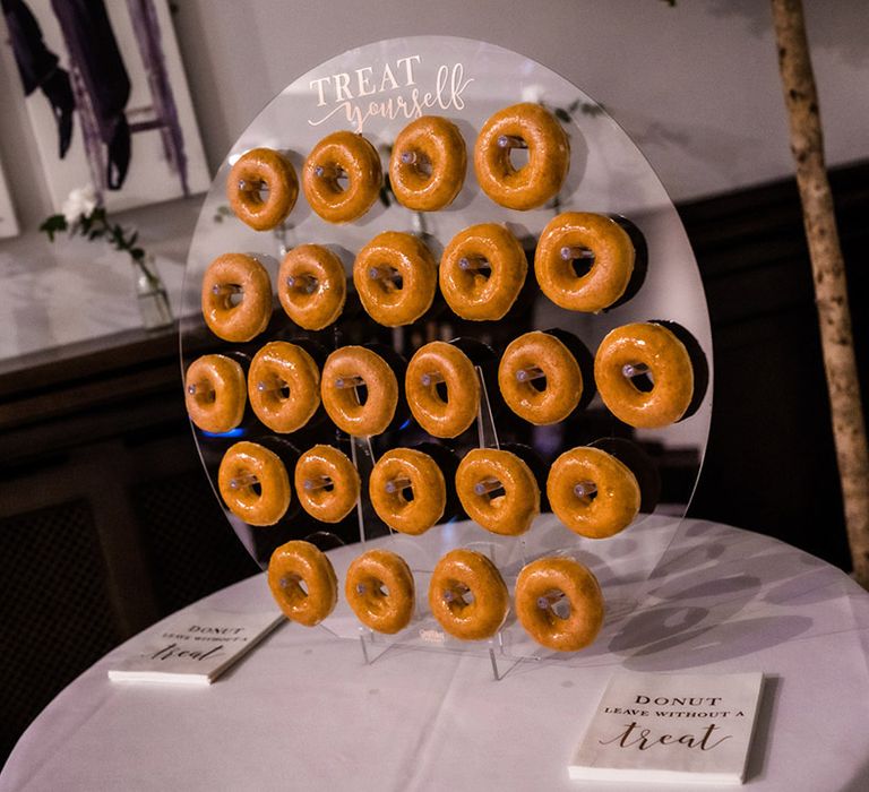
<question>What's the depth to the glazed doughnut located at 540,156? No need to be exact.</question>
<answer>5 feet</answer>
<question>Please work out how wide the acrylic donut wall is. No need to be exact.</question>
<answer>2 feet</answer>
<question>What depth would a depth sensor at the camera report for the acrylic donut wall? No need to be exact.</question>
<answer>5 feet</answer>
<question>Give your best guess for how wide the circular clear acrylic stand is. No need to be exact.</question>
<answer>2 feet</answer>
<question>What's the distance from my viewpoint to the circular clear acrylic stand? No need to be exact.</question>
<answer>5 feet</answer>
